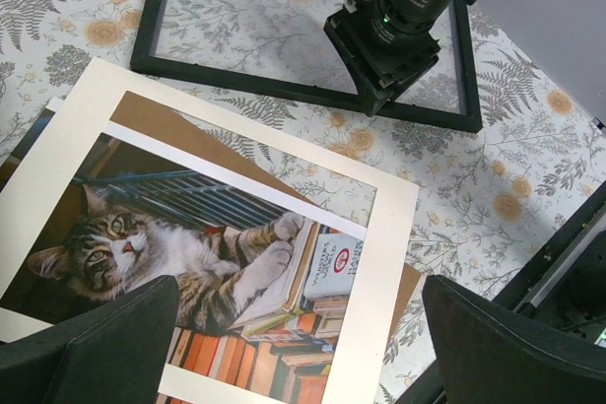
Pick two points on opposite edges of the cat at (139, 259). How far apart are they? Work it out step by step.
Real span ≈ 21.8 cm
Opposite edges: (48, 249), (277, 276)
Span in pixels = √((277 - 48)² + (276 - 249)²) = 231 px
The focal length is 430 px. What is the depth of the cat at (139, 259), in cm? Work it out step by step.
Depth = focal length · real span / span in pixels = 430 · 21.8 / 231 = 40.6 cm
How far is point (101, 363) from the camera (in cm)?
9.2
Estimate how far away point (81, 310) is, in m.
0.383
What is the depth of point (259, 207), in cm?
45.7
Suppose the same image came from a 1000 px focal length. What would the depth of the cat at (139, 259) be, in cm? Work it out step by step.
Depth = focal length · real span / span in pixels = 1000 · 21.8 / 231 = 94.4 cm
